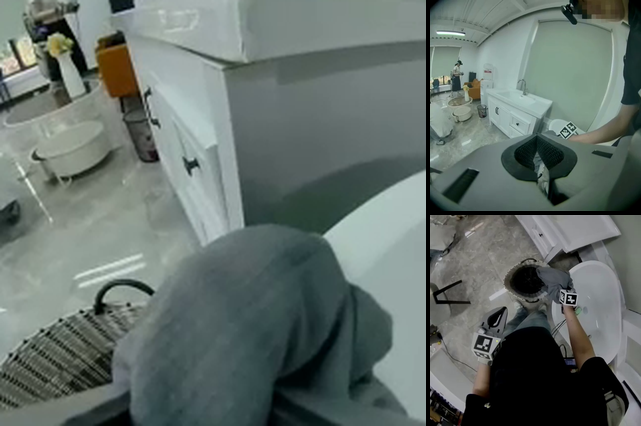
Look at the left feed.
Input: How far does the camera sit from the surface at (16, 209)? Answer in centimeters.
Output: 152.8 cm
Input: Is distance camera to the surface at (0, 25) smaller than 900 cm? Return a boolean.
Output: true
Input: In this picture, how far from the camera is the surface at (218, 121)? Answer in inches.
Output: 11.6 in
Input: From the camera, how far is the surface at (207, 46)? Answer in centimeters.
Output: 23.9 cm
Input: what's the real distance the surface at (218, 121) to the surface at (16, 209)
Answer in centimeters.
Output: 167.5 cm
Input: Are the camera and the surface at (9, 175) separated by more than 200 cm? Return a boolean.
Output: false
